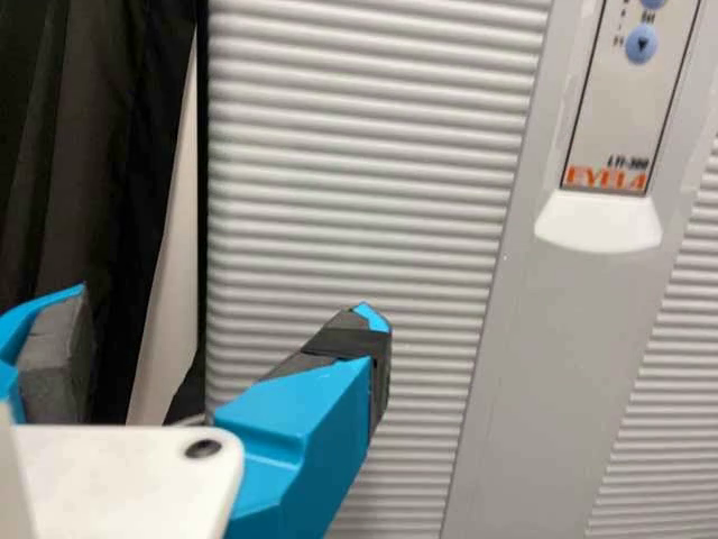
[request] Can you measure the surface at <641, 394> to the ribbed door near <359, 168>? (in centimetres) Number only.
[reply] 18.0
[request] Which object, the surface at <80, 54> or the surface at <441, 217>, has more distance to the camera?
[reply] surface at <80, 54>
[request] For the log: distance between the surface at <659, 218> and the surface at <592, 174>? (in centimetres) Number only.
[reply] 3.7
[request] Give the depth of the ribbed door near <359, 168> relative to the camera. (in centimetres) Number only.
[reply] 19.6
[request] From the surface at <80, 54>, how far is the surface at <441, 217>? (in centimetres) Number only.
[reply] 70.4
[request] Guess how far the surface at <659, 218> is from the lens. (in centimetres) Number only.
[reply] 21.7
